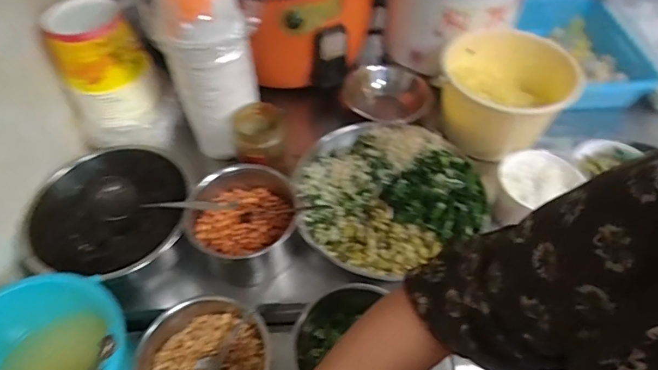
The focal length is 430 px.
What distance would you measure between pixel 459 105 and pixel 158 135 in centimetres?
51.4

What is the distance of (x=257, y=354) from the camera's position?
0.54 metres

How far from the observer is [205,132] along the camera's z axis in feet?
2.40

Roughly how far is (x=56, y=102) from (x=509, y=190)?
718 millimetres

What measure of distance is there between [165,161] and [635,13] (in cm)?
104.8

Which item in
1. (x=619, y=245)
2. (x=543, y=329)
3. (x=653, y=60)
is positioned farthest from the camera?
(x=653, y=60)

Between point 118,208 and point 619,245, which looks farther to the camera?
point 118,208

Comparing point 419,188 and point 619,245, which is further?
point 419,188

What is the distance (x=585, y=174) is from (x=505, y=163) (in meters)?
0.12

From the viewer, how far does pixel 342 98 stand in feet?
2.70

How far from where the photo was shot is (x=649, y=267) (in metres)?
0.17

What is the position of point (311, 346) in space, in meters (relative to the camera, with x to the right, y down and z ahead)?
(-0.023, 0.217, 0.583)

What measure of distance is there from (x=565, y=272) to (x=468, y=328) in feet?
0.33

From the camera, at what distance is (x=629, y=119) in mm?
846

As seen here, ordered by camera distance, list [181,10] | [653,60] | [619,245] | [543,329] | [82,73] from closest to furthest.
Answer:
[619,245] < [543,329] < [181,10] < [82,73] < [653,60]

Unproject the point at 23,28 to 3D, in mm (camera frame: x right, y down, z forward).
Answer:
(-445, -228, 617)

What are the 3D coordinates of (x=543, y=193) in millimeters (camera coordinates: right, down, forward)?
(319, 13, 649)

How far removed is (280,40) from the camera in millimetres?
763

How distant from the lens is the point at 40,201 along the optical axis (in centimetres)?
57.5

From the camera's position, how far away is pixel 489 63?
2.547 feet

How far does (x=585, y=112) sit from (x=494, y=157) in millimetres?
228

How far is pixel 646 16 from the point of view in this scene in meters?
0.97
